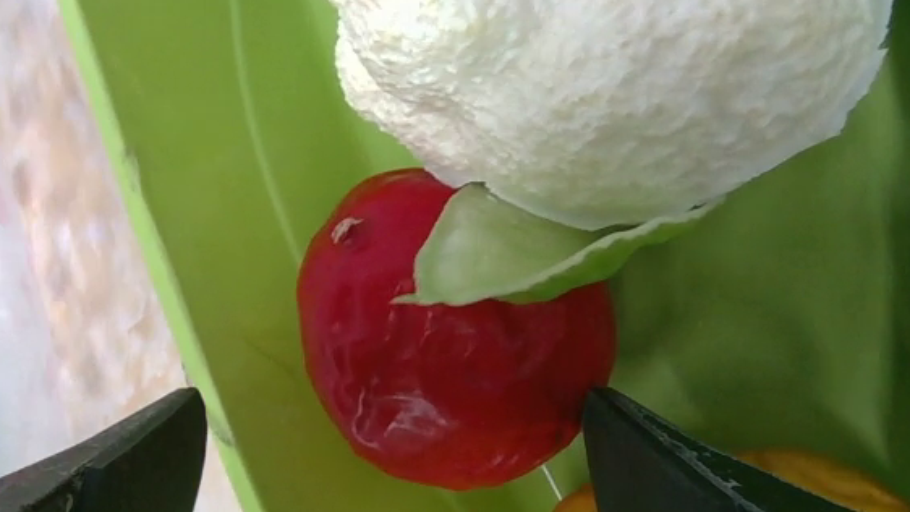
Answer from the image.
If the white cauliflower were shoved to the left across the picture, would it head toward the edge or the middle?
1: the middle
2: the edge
1
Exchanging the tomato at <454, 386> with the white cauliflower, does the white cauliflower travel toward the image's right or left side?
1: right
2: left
2
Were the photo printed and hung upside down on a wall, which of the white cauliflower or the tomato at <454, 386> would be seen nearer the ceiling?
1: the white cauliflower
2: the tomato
2
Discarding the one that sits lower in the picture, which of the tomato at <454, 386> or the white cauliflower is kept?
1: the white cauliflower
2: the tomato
1
